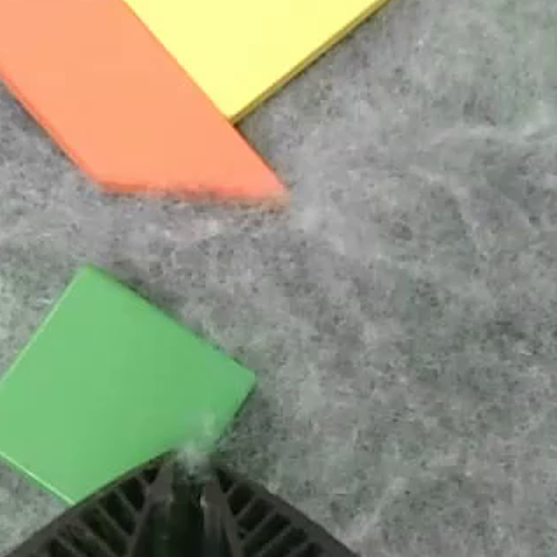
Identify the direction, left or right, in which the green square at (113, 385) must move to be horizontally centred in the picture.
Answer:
right
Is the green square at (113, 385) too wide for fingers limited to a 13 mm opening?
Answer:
yes
